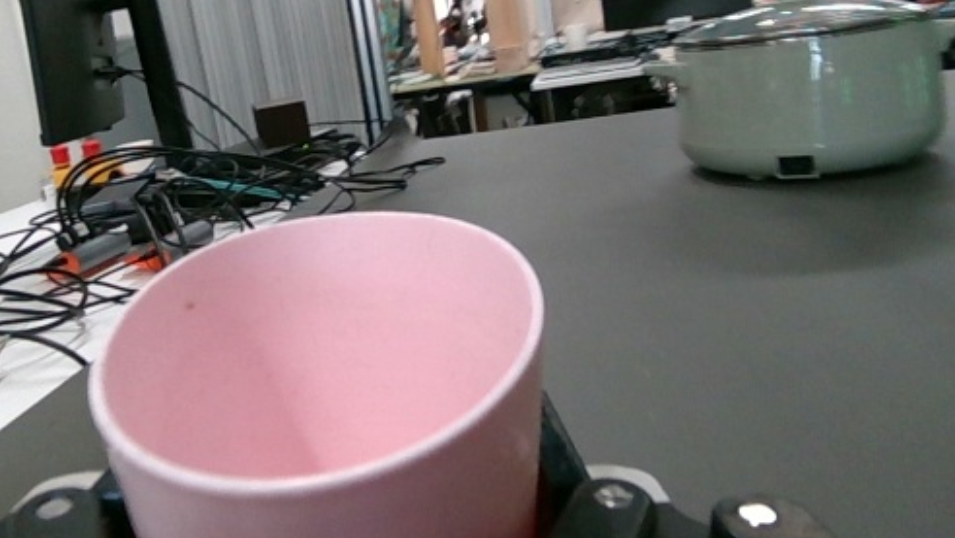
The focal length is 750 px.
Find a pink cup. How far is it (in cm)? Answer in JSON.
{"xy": [315, 397], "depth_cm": 15.2}
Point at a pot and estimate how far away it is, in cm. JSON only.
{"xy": [802, 86], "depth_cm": 66.7}
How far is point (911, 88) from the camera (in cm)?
67.0
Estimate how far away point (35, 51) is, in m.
0.745
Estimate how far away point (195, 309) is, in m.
0.134
